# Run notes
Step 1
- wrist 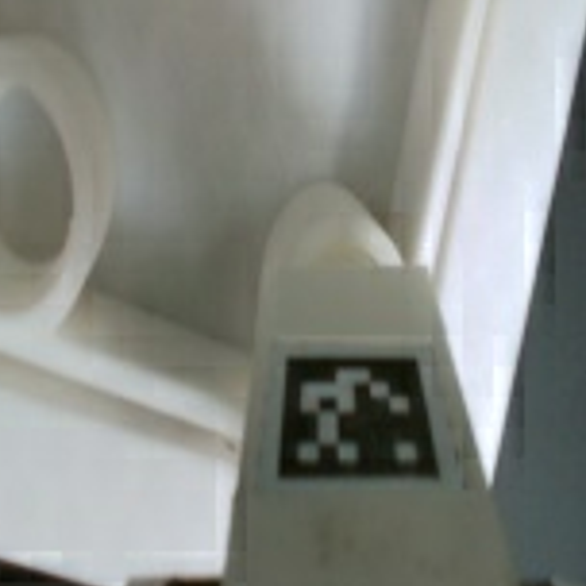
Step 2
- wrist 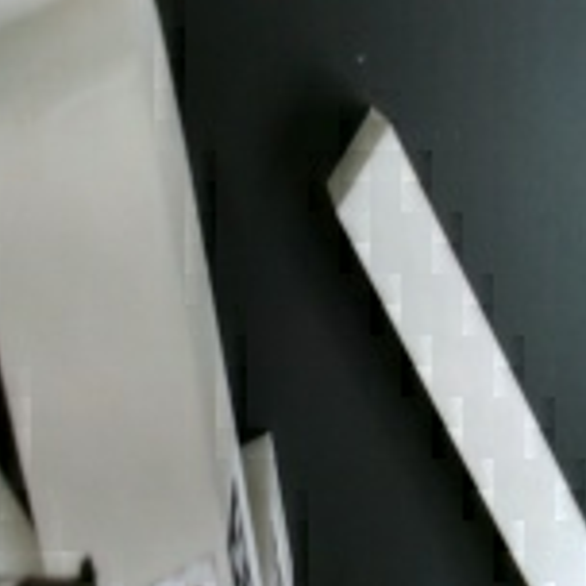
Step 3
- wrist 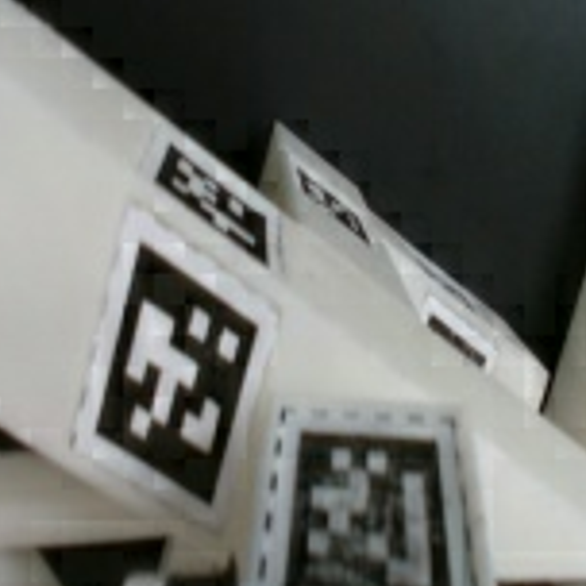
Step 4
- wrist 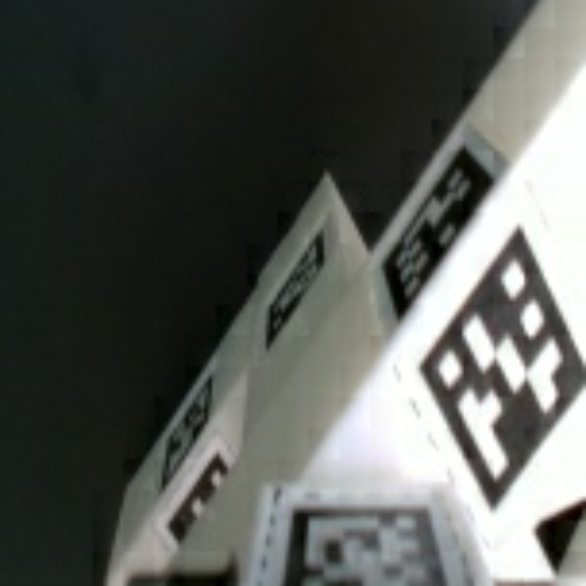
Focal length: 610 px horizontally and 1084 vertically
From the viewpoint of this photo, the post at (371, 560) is 7.2cm away.
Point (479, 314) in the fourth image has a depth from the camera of 9.7cm.
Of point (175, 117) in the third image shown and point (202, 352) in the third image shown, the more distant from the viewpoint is point (175, 117) in the third image shown.
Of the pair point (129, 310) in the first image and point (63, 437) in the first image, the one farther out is point (129, 310) in the first image.
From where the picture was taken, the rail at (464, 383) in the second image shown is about 18.0cm away.
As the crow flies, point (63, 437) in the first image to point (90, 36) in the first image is 5.1cm.
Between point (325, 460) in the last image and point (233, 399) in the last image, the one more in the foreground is point (325, 460) in the last image.
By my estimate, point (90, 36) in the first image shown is 13.9cm from the camera.
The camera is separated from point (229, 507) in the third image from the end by 11.9cm.
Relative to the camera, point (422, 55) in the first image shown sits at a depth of 14.7cm.
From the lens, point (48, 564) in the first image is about 12.5cm away.
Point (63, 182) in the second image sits 9.9cm from the camera.
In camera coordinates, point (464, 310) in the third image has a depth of 18.6cm.
